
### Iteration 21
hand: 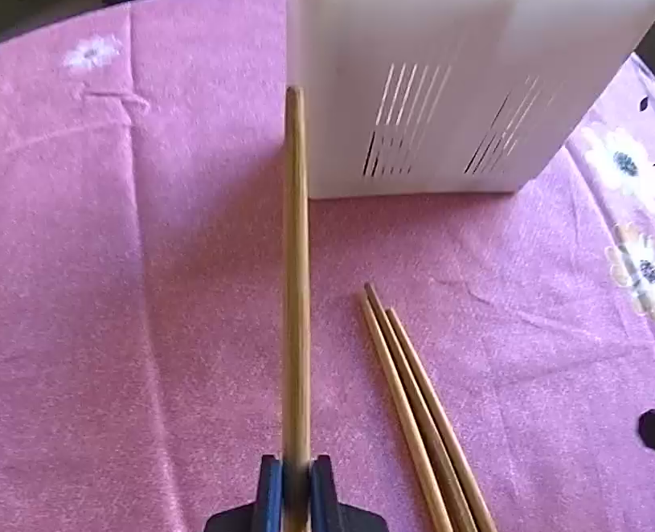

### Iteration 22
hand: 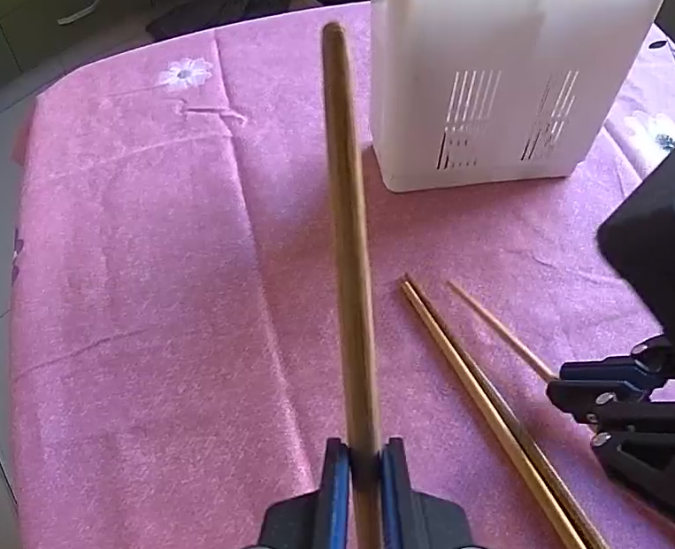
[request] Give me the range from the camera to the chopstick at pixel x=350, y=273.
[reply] The chopstick at pixel x=350, y=273 appears at a camera distance of 12.5 cm.
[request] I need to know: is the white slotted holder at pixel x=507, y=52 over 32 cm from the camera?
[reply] Nope
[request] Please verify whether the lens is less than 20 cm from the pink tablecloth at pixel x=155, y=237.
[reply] Nope
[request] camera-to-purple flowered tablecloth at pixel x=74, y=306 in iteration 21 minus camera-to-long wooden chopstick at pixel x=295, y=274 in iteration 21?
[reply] Along the viewing axis, the purple flowered tablecloth at pixel x=74, y=306 in iteration 21 lies beyond the long wooden chopstick at pixel x=295, y=274 in iteration 21 by 8.6 cm.
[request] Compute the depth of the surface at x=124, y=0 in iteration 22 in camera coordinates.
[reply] The surface at x=124, y=0 in iteration 22 lies at roughly 149.7 cm from the camera.
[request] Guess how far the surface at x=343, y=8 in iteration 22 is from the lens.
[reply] The distance between the lens and the surface at x=343, y=8 in iteration 22 is 44.1 cm.
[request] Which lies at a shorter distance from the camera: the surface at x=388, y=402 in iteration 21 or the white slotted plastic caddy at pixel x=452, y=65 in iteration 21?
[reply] From the camera's viewpoint, the closer of the surface at x=388, y=402 in iteration 21 and the white slotted plastic caddy at pixel x=452, y=65 in iteration 21 is the white slotted plastic caddy at pixel x=452, y=65 in iteration 21.
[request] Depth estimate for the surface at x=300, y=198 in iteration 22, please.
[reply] The surface at x=300, y=198 in iteration 22 sits 32.9 cm from the camera.
